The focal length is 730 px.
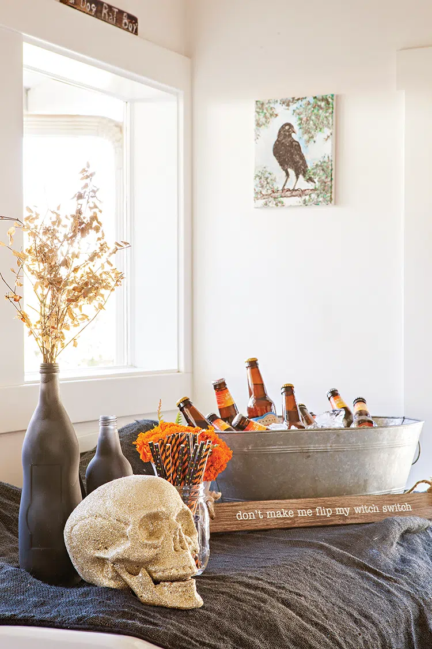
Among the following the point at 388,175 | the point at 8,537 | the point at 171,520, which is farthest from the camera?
the point at 388,175

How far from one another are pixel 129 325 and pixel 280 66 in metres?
0.91

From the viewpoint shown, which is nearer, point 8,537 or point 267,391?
point 8,537

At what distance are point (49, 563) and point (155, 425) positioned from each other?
0.71 meters

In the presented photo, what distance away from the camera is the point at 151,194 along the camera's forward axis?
7.54ft

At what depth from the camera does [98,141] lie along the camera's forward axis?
2.27 meters

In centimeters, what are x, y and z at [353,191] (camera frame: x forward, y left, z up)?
(205, -39, 37)

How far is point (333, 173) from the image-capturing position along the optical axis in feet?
6.75

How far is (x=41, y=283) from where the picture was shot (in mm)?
1053

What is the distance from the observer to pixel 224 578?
3.34 ft

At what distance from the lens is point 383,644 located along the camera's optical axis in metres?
1.03

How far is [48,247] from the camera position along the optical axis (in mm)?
1056

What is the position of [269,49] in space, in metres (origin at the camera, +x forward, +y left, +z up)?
(2.15, -0.16, 0.81)

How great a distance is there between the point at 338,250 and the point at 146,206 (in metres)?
0.63

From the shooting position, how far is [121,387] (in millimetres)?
2018

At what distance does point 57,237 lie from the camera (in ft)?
3.52

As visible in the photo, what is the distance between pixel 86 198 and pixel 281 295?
1.10 meters

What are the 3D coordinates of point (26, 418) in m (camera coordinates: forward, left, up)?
(1.71, 0.45, -0.22)

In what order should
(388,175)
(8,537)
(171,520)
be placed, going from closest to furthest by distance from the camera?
1. (171,520)
2. (8,537)
3. (388,175)

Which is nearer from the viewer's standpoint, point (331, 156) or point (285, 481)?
point (285, 481)

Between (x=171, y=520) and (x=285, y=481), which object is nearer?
(x=171, y=520)

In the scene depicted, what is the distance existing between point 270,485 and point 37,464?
0.55m

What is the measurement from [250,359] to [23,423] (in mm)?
554
